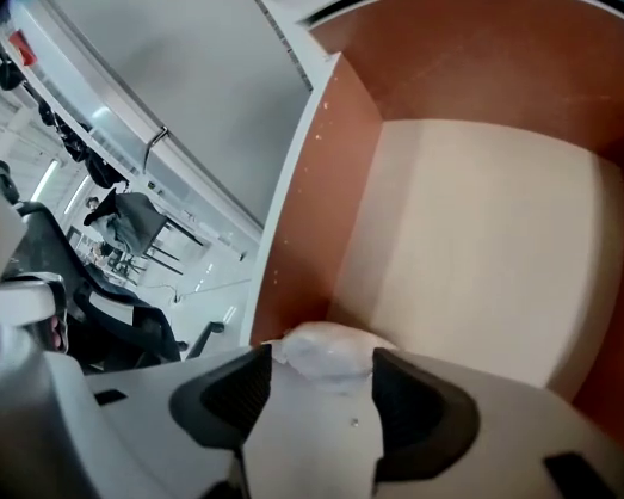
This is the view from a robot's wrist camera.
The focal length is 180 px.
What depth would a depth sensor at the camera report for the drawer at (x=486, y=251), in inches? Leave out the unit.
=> 4.2
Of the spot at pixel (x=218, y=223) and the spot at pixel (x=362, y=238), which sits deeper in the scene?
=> spot at pixel (x=218, y=223)
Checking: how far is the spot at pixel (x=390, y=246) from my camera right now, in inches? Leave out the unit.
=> 6.2
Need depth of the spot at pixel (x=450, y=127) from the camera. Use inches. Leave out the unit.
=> 5.2
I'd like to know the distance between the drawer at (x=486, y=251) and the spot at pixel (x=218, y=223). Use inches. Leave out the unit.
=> 28.6
